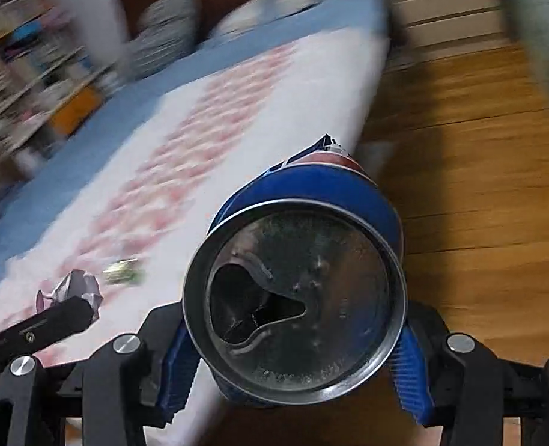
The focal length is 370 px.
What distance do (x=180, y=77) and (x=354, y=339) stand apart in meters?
1.724

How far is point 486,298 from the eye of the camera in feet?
2.497

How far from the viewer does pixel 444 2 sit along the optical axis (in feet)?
4.486

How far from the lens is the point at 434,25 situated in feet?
4.848

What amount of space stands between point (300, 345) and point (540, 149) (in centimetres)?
123.1

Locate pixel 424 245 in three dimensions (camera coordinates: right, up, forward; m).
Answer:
(0.412, -0.069, 0.957)

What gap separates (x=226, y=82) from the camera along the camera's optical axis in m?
1.151

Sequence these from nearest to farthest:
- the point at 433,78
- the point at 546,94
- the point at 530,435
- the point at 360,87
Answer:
the point at 530,435 → the point at 360,87 → the point at 546,94 → the point at 433,78

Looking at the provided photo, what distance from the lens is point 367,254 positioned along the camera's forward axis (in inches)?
3.54

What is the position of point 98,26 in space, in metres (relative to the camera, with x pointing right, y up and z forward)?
(-1.494, 1.578, 2.484)

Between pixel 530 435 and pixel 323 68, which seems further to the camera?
pixel 323 68

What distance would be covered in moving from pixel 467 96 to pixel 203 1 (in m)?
1.651

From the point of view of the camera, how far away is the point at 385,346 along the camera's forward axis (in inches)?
3.55

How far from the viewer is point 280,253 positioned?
0.301 ft

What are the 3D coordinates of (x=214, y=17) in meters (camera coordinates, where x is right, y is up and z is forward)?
(-0.383, 1.245, 1.991)

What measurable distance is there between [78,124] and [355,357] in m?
2.782

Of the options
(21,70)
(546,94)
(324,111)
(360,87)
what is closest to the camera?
(324,111)

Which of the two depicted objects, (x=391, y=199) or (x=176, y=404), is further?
(x=391, y=199)

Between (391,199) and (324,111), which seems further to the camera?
(391,199)

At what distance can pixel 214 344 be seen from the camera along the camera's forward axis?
0.093m

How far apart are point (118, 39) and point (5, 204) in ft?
5.204

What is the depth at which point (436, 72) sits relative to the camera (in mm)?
1544

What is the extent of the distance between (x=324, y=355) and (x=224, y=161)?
2.088ft
